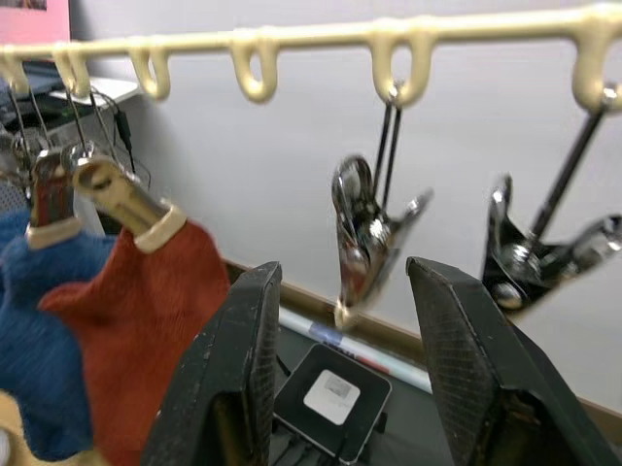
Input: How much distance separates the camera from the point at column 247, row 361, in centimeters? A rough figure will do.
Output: 6 centimeters.
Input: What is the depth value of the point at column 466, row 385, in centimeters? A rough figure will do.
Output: It's about 7 centimeters away.
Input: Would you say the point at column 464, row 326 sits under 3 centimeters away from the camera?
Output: Nope.
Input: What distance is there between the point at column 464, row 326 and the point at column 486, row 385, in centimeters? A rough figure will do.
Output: I get 1 centimeter.
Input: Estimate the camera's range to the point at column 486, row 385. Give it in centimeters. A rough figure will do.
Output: About 6 centimeters from the camera.
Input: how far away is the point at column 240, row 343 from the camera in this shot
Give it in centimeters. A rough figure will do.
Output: Roughly 7 centimeters from the viewpoint.
